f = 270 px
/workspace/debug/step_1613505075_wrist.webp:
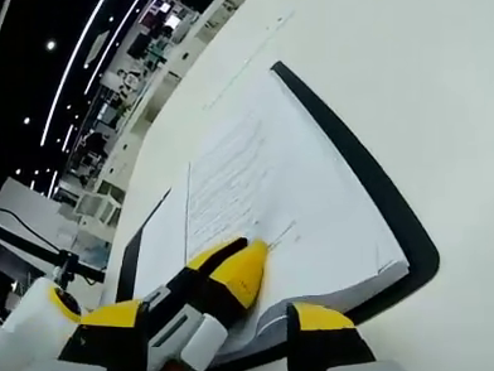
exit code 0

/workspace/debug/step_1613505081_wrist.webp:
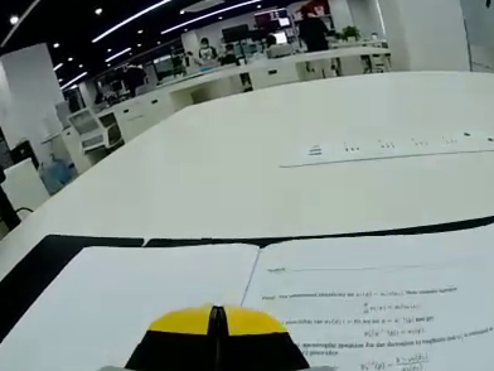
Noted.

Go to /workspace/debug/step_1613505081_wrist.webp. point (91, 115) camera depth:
2605 mm
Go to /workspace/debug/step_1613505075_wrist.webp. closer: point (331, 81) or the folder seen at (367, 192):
the folder seen at (367, 192)
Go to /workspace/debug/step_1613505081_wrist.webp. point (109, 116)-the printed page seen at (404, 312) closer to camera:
the printed page seen at (404, 312)
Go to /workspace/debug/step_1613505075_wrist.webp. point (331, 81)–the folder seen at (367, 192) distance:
130 mm
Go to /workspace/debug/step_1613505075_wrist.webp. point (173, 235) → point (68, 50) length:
5495 mm
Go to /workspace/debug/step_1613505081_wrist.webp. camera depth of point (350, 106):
435 mm
